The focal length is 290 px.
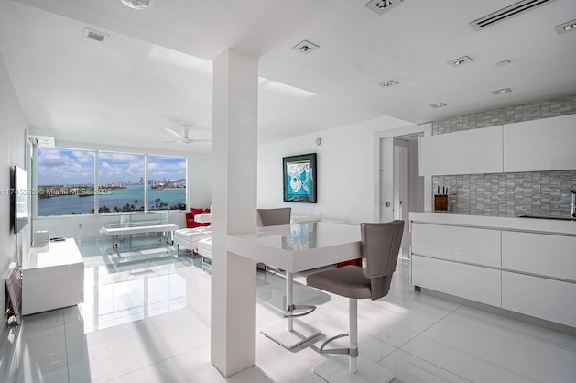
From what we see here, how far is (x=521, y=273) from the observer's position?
2819 mm

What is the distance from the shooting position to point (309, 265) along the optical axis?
5.05ft

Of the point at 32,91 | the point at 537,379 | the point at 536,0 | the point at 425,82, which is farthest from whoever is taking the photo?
the point at 32,91

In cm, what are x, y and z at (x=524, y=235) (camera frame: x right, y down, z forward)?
(231, 42, 281)

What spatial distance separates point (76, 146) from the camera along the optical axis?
23.8 feet

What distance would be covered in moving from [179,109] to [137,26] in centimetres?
277

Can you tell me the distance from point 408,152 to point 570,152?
296 cm

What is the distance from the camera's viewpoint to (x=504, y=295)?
2921 millimetres

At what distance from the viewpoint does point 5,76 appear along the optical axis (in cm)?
280

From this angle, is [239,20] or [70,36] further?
[70,36]

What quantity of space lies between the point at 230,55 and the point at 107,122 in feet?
14.2

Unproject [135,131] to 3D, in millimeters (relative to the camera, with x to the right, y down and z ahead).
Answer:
(-3229, -1267, 6048)

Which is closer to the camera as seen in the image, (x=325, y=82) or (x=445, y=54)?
(x=445, y=54)

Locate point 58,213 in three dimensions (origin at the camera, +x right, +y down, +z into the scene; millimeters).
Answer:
(-5845, 545, 7276)

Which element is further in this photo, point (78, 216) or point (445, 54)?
point (78, 216)

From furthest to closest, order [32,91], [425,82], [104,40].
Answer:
1. [32,91]
2. [425,82]
3. [104,40]

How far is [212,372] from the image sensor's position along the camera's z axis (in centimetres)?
206

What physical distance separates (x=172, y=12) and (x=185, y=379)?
237 cm

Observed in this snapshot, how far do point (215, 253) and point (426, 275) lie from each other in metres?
2.71

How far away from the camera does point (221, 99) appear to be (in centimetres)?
212

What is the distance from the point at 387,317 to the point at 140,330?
2.43 meters

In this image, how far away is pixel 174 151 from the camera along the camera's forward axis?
28.1ft

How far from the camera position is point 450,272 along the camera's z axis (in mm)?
3331
